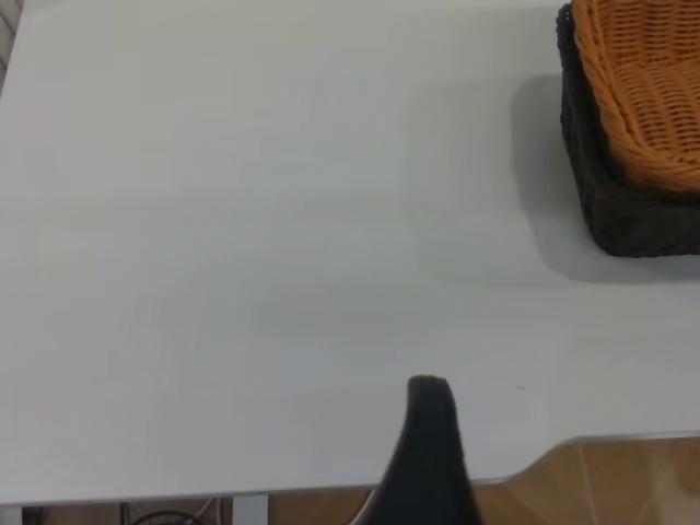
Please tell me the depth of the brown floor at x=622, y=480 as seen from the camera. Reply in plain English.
1216 millimeters.
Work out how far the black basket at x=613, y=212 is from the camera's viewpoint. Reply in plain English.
Maybe 461 millimeters.
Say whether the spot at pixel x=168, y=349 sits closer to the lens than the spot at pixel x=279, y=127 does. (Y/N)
Y
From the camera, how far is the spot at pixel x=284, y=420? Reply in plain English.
Depth: 465 millimeters.
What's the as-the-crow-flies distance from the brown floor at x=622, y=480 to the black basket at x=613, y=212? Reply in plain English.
Around 914 millimeters, point to point.
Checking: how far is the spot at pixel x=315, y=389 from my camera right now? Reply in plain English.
Looks like 475 millimeters.
